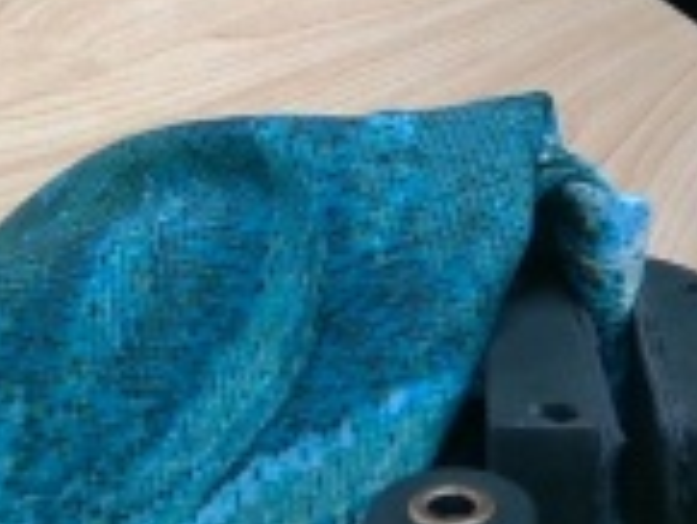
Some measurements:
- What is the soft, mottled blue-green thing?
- It is a piece of knitted-looking fabric.
- Please identify which of pixel column 507, row 367 and pixel column 641, row 103 is nearest the camera.
- pixel column 507, row 367
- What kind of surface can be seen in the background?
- It is a light surface with a wood-grain look.
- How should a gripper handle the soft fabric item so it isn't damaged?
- Grip gently and avoid snagging it.
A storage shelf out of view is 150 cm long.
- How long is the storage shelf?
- 150 cm
